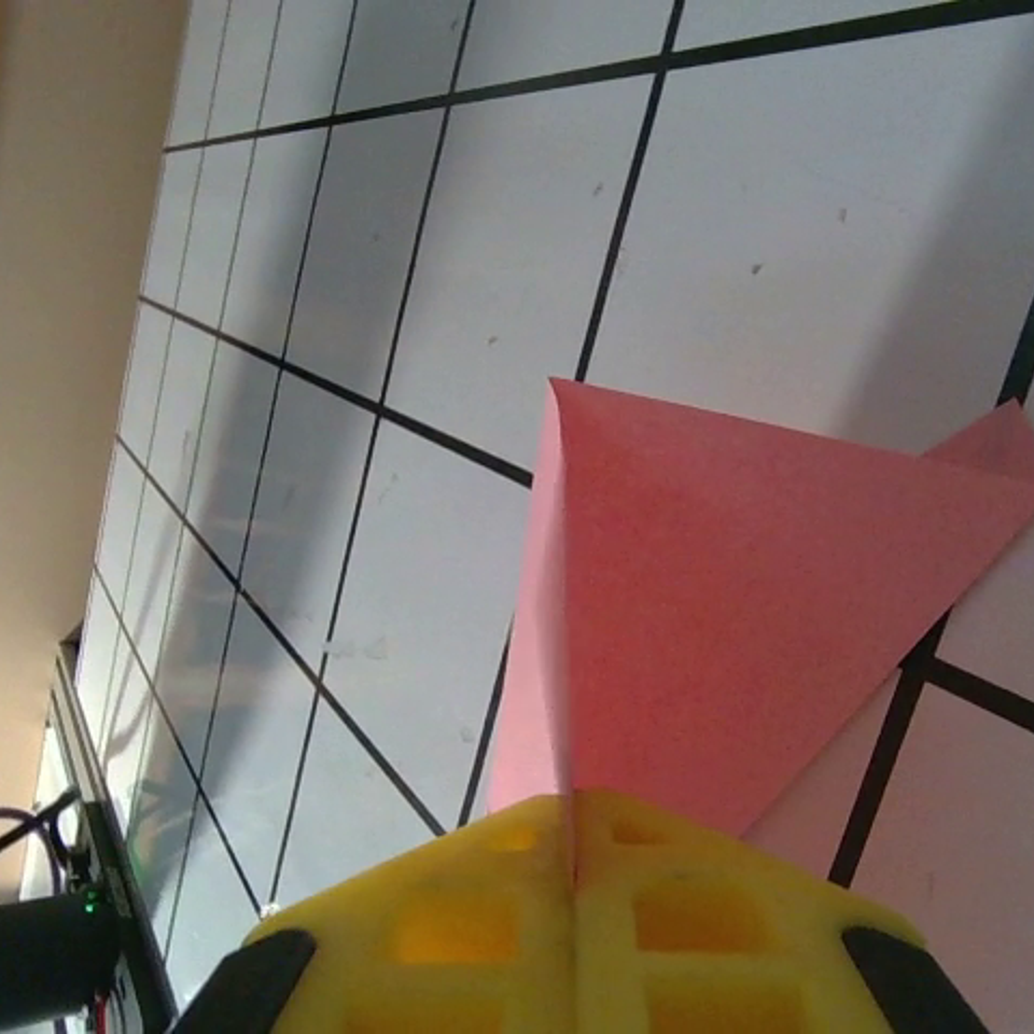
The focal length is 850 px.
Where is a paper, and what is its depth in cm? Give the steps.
Location: (733, 576)
Opposite edges: (752, 819), (797, 432)
Span in pixels = sqrt((797 - 752)^2 + (819 - 432)^2) = 390 px
True span ≈ 6.8 cm
Distance from the camera = focal length * true span / span in pixels = 850 * 6.8 / 390 = 14.8 cm
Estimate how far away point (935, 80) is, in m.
0.137
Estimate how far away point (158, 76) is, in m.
0.620
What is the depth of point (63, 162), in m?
0.608
